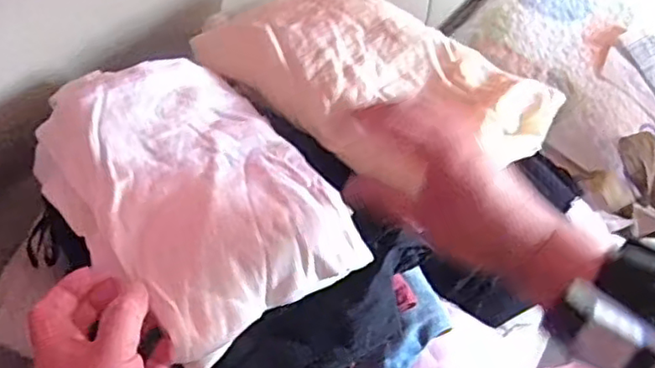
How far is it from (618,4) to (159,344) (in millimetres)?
1102

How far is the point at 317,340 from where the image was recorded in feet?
1.445

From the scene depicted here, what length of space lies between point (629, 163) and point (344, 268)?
0.766m

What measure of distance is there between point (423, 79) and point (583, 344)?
11.76 inches

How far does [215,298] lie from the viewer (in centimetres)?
40.7

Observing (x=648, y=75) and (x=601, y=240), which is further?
(x=648, y=75)

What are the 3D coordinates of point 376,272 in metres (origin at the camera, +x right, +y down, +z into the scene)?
(0.035, 0.063, 0.456)

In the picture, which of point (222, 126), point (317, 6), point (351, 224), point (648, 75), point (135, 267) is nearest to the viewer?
point (135, 267)

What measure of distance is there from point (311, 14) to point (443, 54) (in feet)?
0.406

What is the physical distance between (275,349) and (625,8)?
1043 mm

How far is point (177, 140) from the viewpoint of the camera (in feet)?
1.586

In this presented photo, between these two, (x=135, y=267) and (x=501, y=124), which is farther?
(x=501, y=124)

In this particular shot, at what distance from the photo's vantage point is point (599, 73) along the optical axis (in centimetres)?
108.1

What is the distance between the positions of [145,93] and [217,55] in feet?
0.288

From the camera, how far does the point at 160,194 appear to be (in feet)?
1.463

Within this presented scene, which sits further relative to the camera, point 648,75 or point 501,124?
point 648,75

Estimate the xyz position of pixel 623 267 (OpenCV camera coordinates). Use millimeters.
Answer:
(162, 46, 344)

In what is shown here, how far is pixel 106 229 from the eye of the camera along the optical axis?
1.406 feet

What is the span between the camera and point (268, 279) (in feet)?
1.387

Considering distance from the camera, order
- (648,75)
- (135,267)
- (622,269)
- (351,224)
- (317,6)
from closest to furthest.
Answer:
(622,269) → (135,267) → (351,224) → (317,6) → (648,75)

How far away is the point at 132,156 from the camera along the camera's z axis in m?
0.467

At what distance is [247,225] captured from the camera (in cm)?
42.9

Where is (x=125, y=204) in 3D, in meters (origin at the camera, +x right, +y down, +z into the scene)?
(-0.139, 0.014, 0.439)
